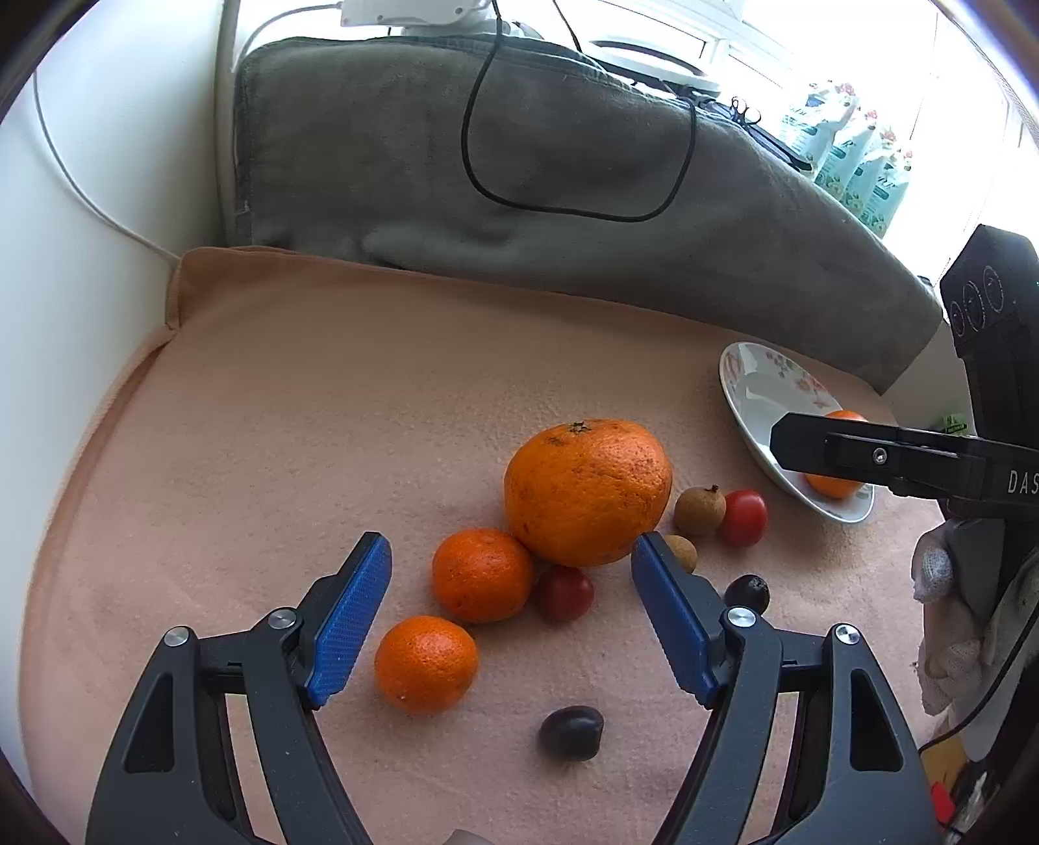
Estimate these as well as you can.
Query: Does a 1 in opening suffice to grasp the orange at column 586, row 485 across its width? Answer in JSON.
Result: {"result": false}
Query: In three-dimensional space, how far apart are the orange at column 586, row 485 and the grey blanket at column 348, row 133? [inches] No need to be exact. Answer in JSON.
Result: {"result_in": 11}
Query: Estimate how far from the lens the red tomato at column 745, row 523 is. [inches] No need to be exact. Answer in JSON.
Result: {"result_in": 7}
